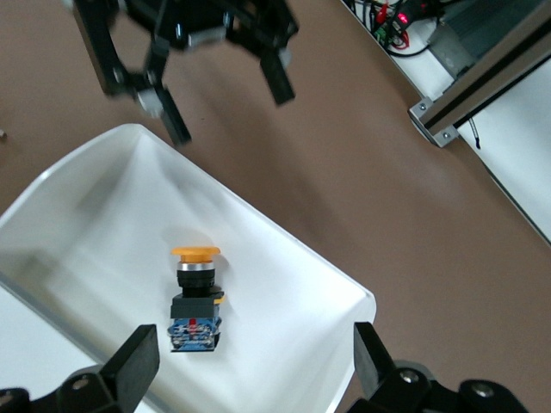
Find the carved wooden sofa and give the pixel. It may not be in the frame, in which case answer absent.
absent

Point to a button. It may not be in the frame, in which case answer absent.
<195, 297>

